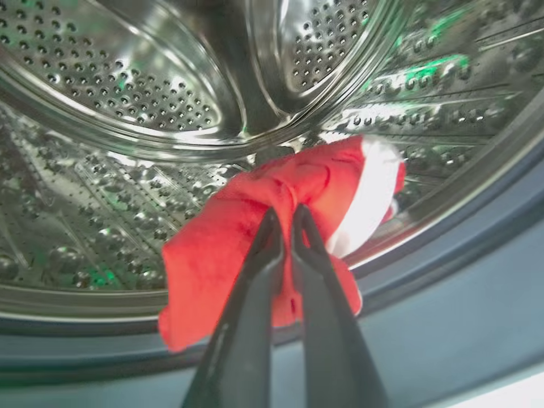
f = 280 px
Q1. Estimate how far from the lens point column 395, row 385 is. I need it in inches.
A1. Maybe 5.8 in.

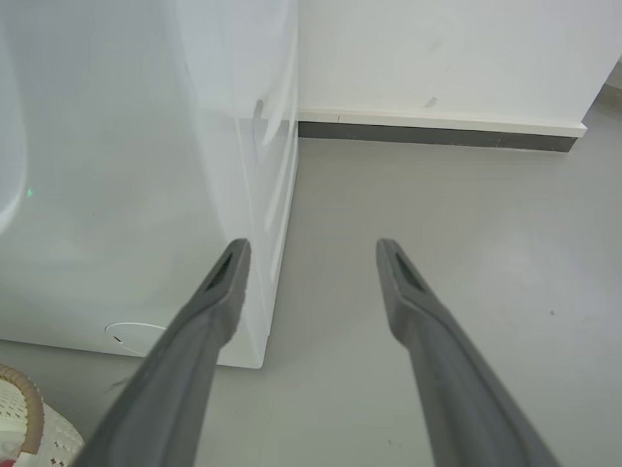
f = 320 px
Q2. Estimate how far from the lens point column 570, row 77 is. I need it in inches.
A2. Maybe 25.8 in.

